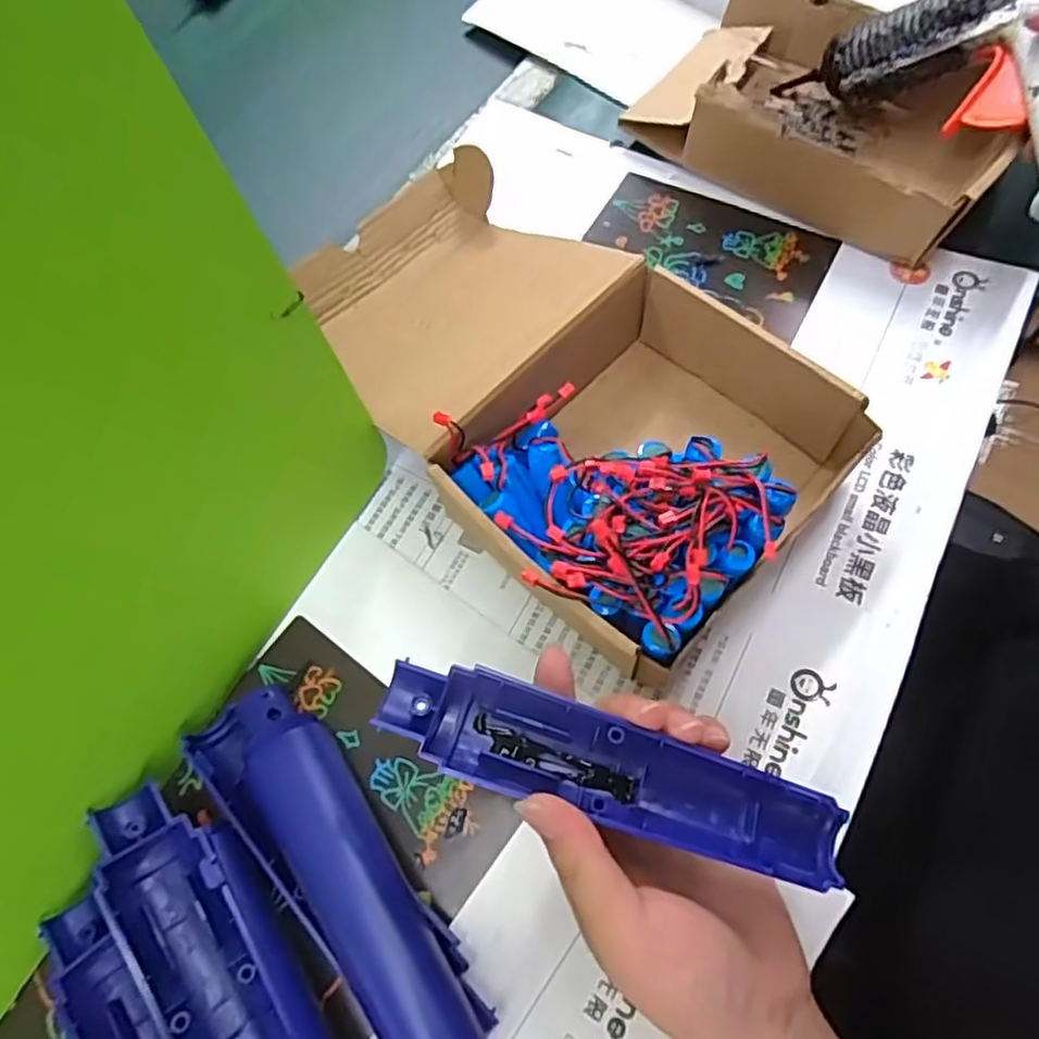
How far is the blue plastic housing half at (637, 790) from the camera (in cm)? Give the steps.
Edges: (387, 691), (835, 857)
Physical span ≈ 17.6 cm
Apparent span = √((835 − 387)² + (857 − 691)²) = 478 px
Focal length ≈ 700 px
Depth = focal length × physical span / apparent span = 700 × 17.6 / 478 = 25.8 cm
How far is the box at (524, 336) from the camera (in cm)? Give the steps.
Edges: (393, 197), (787, 546)
Physical span ≈ 27.5 cm
Apparent span = √((787 − 393)² + (546 − 197)²) = 526 px
Depth = focal length × physical span / apparent span = 700 × 27.5 / 526 = 36.6 cm
